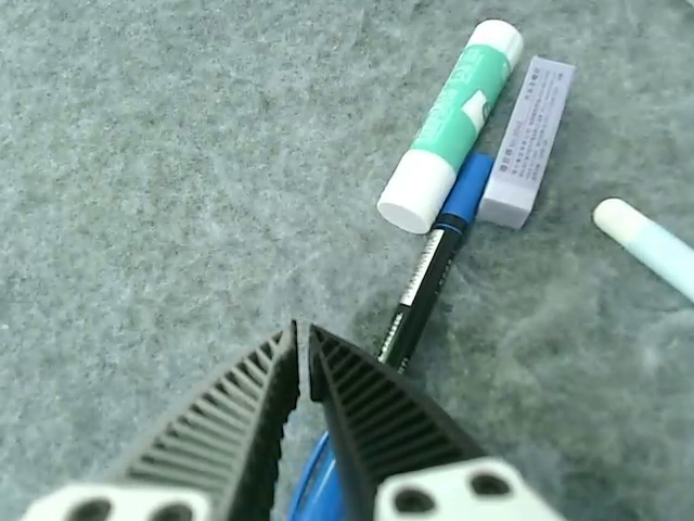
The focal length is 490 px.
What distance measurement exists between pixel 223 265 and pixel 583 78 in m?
0.160

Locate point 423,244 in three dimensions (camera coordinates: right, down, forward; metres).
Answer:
(0.028, -0.007, 0.180)

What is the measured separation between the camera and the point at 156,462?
0.279 ft

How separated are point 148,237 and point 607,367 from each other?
6.73 inches

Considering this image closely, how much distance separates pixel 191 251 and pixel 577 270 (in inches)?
5.53

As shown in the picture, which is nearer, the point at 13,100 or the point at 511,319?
the point at 511,319

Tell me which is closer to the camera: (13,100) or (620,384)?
(620,384)

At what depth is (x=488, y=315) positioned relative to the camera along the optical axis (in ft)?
0.552

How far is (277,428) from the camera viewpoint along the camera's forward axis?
0.106 meters

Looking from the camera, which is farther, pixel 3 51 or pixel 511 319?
pixel 3 51

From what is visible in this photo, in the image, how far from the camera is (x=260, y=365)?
4.54 inches

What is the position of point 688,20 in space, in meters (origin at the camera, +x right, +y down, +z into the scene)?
(0.143, -0.102, 0.203)

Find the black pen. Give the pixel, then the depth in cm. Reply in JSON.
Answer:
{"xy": [422, 287], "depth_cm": 16.2}

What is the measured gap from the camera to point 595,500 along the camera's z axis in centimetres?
14.5

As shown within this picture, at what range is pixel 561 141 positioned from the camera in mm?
188

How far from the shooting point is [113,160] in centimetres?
20.7

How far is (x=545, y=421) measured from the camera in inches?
6.06

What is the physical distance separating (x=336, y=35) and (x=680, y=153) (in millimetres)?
144
